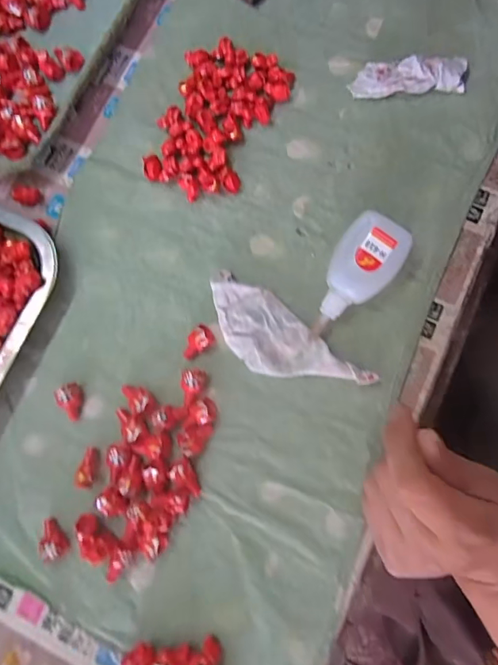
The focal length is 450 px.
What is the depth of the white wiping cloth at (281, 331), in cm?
31.9
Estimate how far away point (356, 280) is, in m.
0.303
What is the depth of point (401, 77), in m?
0.338
